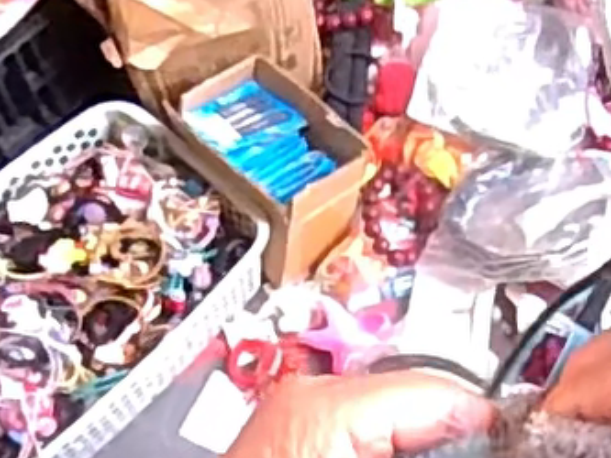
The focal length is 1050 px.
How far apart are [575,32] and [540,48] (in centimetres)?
3.5

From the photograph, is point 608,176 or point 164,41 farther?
point 608,176

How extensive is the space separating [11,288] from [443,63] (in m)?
0.39

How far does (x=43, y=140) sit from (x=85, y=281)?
0.478 feet

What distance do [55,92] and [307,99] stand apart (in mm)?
211

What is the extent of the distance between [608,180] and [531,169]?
6.8 cm

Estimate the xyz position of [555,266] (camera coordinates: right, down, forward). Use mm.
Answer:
(194, 29, 802)

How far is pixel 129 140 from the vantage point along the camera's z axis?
2.834 ft

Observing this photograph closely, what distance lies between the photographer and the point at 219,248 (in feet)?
2.69

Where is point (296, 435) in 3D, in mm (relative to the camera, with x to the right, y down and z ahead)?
(-2, 54, 278)

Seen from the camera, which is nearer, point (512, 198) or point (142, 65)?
point (142, 65)

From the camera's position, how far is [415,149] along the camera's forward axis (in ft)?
3.01

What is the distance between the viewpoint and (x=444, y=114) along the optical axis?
887mm

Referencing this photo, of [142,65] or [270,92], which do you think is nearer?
[142,65]

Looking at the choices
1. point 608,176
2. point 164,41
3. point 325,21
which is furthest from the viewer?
point 325,21

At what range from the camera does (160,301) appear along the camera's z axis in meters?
0.80

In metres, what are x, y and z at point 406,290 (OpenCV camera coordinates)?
(0.084, 0.051, 0.871)

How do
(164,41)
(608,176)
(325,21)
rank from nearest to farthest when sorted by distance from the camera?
(164,41)
(608,176)
(325,21)

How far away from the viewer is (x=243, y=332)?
2.841 feet

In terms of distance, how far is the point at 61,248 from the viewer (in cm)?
80.6

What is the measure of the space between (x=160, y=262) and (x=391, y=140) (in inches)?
9.63

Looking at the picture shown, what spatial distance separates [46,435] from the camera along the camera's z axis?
2.467 feet

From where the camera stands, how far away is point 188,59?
815mm
